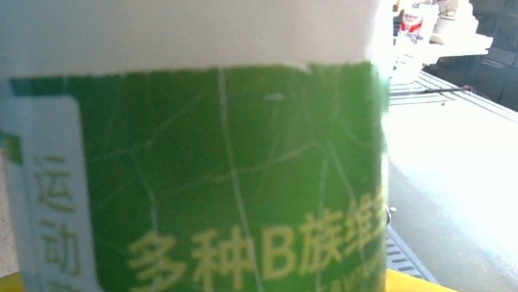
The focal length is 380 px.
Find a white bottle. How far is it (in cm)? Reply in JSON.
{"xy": [192, 146], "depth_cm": 4.4}
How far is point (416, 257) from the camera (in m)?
0.394
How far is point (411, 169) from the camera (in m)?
0.556
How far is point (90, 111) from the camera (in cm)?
4.4
